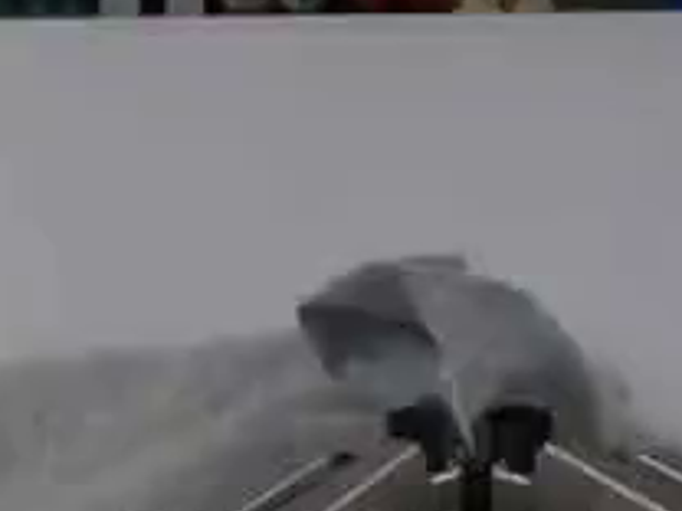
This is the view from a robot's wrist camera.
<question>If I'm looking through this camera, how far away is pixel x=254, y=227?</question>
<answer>37.2 cm</answer>
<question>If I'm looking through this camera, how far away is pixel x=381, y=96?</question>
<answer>45.2 cm</answer>
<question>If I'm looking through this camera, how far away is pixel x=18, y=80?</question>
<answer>44.5 cm</answer>
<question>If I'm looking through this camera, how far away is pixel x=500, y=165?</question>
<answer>41.1 cm</answer>
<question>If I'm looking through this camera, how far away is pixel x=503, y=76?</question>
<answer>47.2 cm</answer>
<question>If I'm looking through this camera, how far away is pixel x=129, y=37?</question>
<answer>48.1 cm</answer>
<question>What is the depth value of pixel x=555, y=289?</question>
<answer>35.1 cm</answer>
